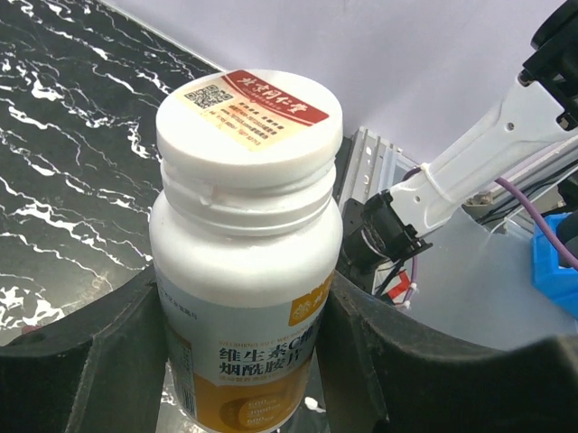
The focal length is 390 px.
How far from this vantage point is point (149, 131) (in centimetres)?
54.7

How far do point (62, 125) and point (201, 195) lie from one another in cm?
51.1

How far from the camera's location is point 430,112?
0.719 metres

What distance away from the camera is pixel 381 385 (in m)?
0.072

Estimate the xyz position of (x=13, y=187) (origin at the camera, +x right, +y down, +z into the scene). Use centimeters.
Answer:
(-31.6, -3.4, 41.5)

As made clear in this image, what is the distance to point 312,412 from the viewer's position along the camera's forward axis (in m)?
0.450

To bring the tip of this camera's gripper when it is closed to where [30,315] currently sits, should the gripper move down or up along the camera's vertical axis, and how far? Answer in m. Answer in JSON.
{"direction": "down", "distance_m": 0.080}

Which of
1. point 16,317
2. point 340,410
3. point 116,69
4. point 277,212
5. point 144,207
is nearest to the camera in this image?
point 277,212

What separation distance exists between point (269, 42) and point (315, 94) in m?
0.661

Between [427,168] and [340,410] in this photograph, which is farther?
[427,168]

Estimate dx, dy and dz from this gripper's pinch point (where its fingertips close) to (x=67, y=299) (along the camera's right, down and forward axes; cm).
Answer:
(-21.4, 6.8, 23.7)

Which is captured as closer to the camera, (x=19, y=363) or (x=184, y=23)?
(x=19, y=363)

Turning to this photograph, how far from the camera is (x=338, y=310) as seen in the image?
4.07 inches

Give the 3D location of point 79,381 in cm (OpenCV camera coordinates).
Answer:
(-3.5, 2.7, 6.0)

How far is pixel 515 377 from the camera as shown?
1.69 inches

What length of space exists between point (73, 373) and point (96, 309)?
3.3 centimetres

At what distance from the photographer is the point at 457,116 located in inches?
28.09

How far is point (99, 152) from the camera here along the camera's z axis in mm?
491

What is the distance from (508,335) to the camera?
2.202 feet

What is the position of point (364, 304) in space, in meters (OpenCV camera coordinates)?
(0.019, 0.022, 0.100)

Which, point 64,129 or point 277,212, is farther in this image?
point 64,129

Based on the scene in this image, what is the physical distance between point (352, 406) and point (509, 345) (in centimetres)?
68.3

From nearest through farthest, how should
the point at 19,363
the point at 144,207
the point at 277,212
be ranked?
the point at 19,363 < the point at 277,212 < the point at 144,207

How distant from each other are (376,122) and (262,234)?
725 millimetres

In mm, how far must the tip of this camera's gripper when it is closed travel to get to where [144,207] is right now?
373

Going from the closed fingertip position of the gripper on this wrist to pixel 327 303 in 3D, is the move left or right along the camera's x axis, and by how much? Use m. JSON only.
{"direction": "right", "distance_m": 0.029}

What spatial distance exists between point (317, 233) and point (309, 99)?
0.029m
